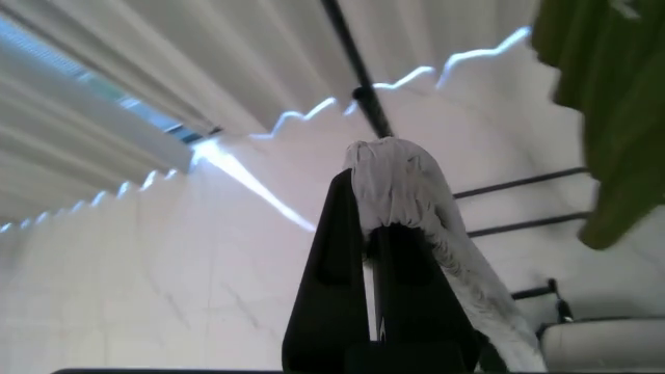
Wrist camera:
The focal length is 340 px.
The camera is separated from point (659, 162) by 47.2 cm.
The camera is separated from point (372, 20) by 117.0 cm.
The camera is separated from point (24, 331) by 178.7 cm.
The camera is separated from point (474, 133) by 125.3 cm.
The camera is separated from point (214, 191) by 165.5 cm.
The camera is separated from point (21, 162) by 158.9 cm.
